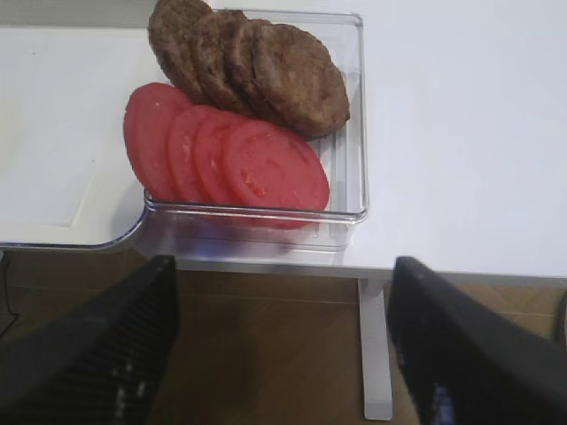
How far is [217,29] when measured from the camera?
0.314 meters

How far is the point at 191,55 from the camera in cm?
30.0

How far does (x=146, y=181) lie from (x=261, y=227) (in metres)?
0.074

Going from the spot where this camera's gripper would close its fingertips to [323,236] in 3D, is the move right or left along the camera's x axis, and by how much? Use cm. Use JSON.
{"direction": "right", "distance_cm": 2.6}

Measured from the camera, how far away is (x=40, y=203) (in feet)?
1.003

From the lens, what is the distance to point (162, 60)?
287mm

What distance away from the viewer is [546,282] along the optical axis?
0.289m

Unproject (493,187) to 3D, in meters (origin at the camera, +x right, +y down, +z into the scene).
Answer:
(0.153, -0.009, 0.320)

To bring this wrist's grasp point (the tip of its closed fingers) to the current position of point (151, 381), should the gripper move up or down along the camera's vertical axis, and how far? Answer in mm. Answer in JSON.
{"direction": "down", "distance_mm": 19}

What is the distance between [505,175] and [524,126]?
5.7cm

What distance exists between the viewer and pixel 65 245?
271mm

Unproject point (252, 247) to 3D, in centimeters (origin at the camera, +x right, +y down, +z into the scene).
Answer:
(-2.2, 3.2, 29.0)

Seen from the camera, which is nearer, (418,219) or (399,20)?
(418,219)

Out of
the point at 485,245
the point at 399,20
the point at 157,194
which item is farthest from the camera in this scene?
the point at 399,20

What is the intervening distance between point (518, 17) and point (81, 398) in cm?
49.4

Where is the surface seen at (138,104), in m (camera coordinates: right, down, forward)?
(-0.085, -0.055, 0.250)

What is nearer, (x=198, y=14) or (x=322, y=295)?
(x=198, y=14)

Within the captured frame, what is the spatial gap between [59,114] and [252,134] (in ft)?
0.566

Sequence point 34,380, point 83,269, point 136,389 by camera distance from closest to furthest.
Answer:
point 34,380 < point 136,389 < point 83,269

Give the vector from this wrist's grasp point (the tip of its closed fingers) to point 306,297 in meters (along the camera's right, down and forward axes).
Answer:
(0.054, 0.227, 0.981)

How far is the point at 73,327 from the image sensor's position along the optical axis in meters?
0.079

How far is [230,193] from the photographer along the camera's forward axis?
26.4 centimetres

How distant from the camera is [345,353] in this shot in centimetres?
103.0

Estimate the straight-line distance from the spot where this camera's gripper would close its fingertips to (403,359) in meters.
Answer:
0.036

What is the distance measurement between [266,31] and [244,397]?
88.6 centimetres

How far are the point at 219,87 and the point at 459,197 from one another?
18.8cm

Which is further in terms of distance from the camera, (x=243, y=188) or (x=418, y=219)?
(x=418, y=219)
